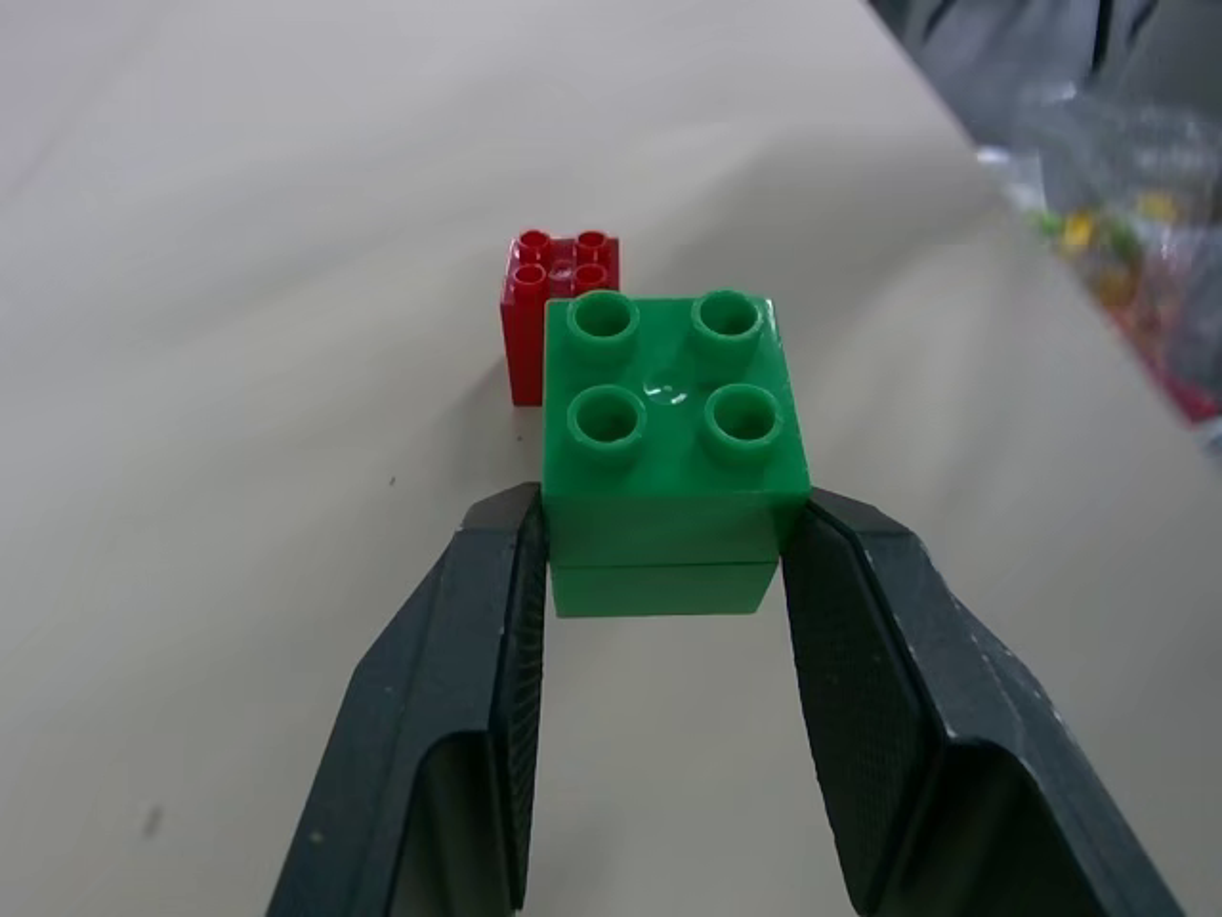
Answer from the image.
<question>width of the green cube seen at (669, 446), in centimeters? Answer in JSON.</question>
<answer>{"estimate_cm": 3.2}</answer>
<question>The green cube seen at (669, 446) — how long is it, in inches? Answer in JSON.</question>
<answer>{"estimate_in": 1.8}</answer>
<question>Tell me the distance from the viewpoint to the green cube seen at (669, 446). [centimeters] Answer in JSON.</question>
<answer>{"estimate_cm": 9.3}</answer>
